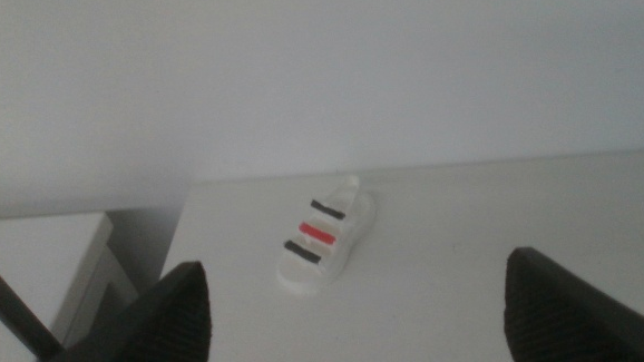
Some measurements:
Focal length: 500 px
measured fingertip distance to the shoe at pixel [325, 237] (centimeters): 35
